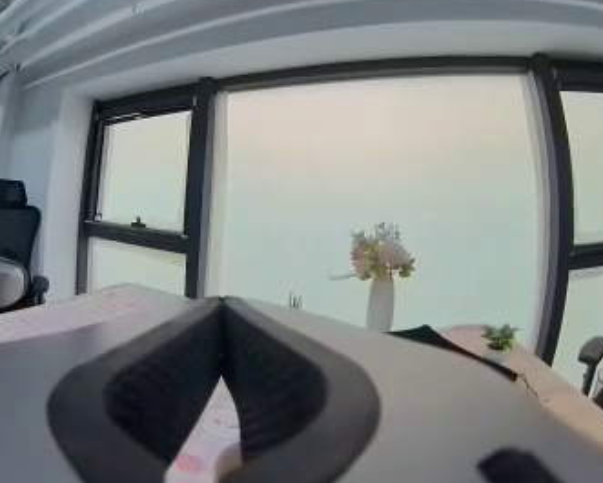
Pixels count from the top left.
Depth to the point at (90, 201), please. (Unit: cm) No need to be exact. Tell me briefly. 147cm or so.
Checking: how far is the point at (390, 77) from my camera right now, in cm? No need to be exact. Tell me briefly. It's about 116cm away.
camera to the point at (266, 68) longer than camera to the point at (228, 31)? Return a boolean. true
